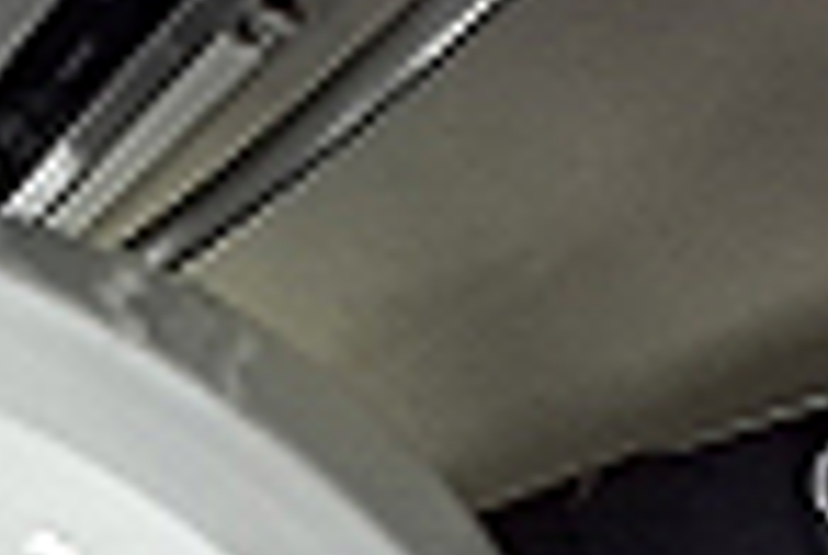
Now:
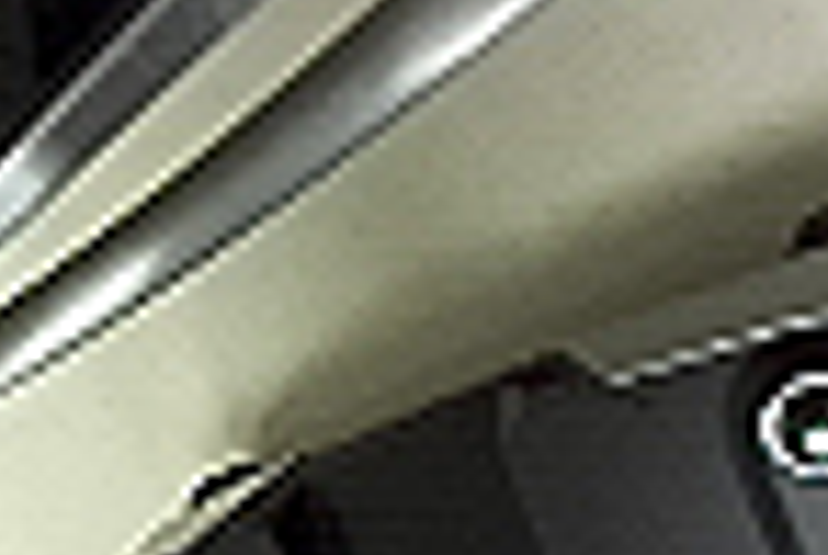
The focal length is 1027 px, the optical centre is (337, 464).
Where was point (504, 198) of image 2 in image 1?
[611, 344]
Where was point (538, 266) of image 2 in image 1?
[638, 407]
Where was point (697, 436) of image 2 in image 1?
[753, 494]
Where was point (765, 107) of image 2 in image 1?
out of view
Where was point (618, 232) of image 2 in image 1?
[714, 379]
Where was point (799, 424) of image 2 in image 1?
out of view
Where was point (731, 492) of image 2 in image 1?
[784, 548]
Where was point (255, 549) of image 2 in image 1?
out of view
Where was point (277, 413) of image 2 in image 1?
hidden
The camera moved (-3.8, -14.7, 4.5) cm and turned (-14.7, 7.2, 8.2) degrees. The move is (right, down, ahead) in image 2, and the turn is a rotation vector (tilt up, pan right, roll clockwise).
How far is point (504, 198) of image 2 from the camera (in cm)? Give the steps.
Same point in image 1: (611, 344)
Lens distortion: small
Corrected for the turn = (611, 344) rotated by (14.7, -7.2, -8.2) degrees = (450, 38)
Disparity in y = 38 − 198 = -160 px
Pixels from centre = 38 − 464 = -426 px
Depth = (focal length × move down − pixels from centre × move ahead) / disparity = (1027 × (-14.7) − (-426) × 4.5) / (-160) = (-15096.9 − (-1917)) / (-160) = -13179.9 / (-160) = 82.4 cm
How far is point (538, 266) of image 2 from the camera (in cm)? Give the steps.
Same point in image 1: (638, 407)
Lens distortion: small
Corrected for the turn = (638, 407) rotated by (14.7, -7.2, -8.2) degrees = (483, 104)
Disparity in y = 104 − 266 = -162 px
Pixels from centre = 104 − 464 = -360 px
Depth = (focal length × move down − pixels from centre × move ahead) / disparity = (1027 × (-14.7) − (-360) × 4.5) / (-162) = (-15096.9 − (-1620)) / (-162) = -13476.9 / (-162) = 83.2 cm
